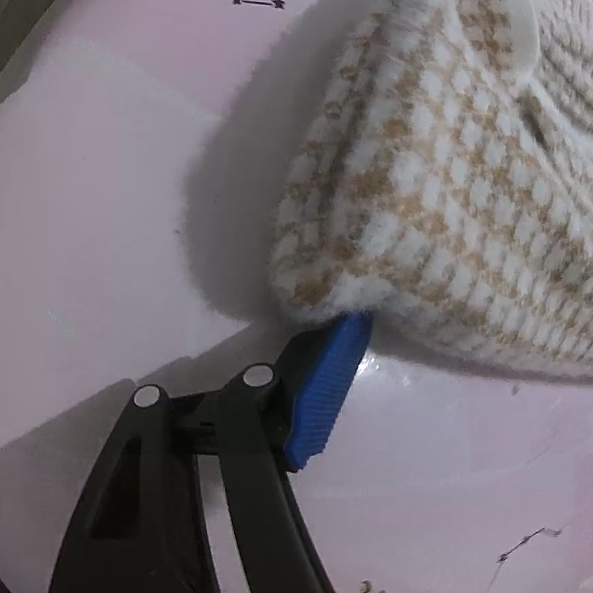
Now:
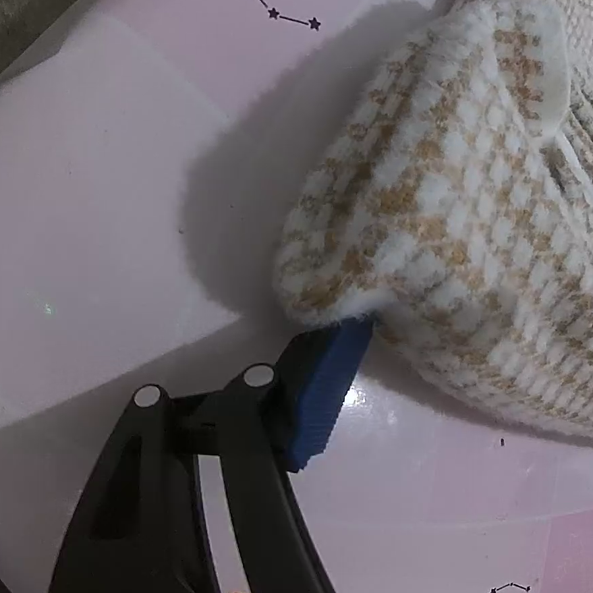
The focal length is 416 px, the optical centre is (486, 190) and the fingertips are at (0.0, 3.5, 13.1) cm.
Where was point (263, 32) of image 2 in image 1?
[229, 21]
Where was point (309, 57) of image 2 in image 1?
[279, 42]
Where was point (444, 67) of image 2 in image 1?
[405, 39]
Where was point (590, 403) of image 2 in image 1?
out of view
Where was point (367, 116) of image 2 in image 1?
[339, 94]
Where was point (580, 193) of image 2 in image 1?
[560, 138]
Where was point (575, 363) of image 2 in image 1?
[574, 307]
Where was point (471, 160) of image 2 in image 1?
[440, 129]
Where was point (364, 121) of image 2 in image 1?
[337, 99]
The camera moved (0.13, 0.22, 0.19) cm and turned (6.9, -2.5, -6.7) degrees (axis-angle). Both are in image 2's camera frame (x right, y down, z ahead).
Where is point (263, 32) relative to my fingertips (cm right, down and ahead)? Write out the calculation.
In image 1: (229, 21)
Lens distortion: too large to triangulate
Estimated depth ~ 12.0 cm
Right of the camera ~ -7.6 cm
Down from the camera ~ -5.4 cm
Offset = (right, down, depth) - fingertips = (-7.6, -5.4, 12.0) - (0.0, 3.5, 13.1) = (-7.6, -8.9, -1.1) cm
Is that point where the fingertips would close? no
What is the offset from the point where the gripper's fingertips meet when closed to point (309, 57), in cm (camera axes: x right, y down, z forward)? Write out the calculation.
In image 1: (279, 42)
Lens distortion: too large to triangulate
Estimated depth ~ 13.5 cm
Right of the camera ~ -6.4 cm
Down from the camera ~ -4.8 cm
Offset = (right, down, depth) - fingertips = (-6.4, -4.8, 13.5) - (0.0, 3.5, 13.1) = (-6.4, -8.3, 0.4) cm
Is that point where the fingertips would close? no
